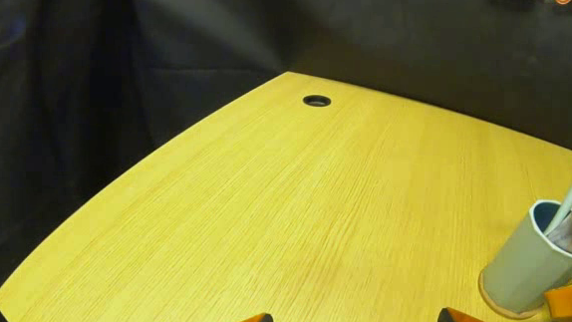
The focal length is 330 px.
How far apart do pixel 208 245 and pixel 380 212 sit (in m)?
0.190

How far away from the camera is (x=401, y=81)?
60.8 centimetres

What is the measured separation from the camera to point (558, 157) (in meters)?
0.468

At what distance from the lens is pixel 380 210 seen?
1.129ft

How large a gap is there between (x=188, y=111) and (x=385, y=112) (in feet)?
1.521

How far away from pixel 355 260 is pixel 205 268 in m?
0.141

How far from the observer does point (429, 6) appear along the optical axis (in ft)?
1.614

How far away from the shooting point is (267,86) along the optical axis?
0.658 meters

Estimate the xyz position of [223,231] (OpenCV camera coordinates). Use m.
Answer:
(-0.065, 0.079, 0.313)

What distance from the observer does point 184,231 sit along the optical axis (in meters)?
0.310

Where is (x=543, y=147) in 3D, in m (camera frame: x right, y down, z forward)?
(0.516, -0.047, 0.495)

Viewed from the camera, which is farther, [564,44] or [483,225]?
[564,44]

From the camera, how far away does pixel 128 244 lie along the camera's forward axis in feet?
0.955

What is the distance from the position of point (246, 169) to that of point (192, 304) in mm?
207

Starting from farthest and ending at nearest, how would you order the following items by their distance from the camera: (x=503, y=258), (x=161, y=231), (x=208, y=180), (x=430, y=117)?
(x=430, y=117) → (x=208, y=180) → (x=161, y=231) → (x=503, y=258)

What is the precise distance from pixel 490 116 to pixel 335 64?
35.2 cm

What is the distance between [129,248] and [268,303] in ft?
0.511

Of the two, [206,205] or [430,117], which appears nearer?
[206,205]

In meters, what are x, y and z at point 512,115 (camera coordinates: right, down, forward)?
(0.456, -0.121, 0.531)

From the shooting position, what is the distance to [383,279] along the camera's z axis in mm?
263

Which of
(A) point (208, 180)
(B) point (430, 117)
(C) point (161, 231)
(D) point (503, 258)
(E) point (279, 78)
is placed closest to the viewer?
(D) point (503, 258)

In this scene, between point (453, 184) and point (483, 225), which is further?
point (453, 184)

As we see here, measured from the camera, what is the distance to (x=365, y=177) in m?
0.398
